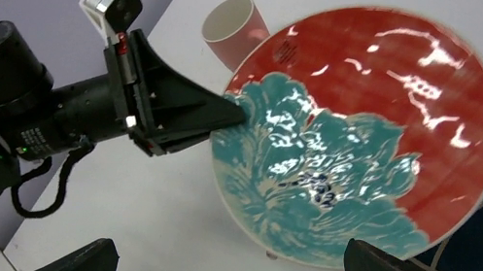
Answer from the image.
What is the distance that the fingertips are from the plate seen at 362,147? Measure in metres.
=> Roughly 0.185 metres
